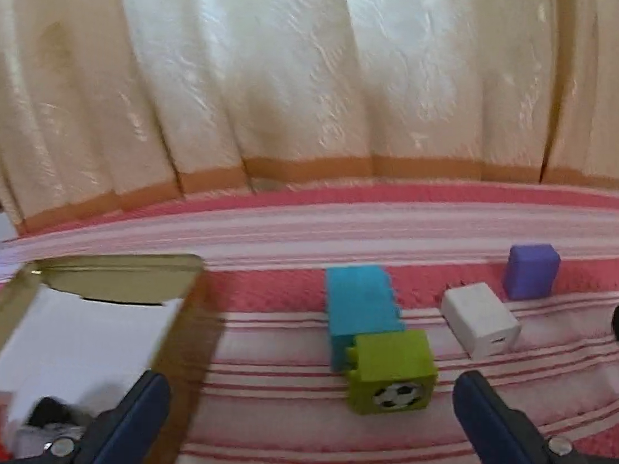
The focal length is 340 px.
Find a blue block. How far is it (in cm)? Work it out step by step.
Location: (362, 304)
Edges: (328, 320), (399, 315)
Span in pixels = √((399 − 328)² + (320 − 315)²) = 71 px
Physical span ≈ 4.1 cm
Depth = focal length × physical span ÷ span in pixels = 340 × 4.1 ÷ 71 = 19.6 cm
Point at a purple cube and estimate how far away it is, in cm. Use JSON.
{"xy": [532, 266], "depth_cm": 21.1}
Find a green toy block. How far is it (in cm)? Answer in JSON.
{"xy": [393, 377], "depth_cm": 15.4}
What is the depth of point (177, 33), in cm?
27.4
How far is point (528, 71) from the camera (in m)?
0.312
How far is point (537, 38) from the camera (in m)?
0.276
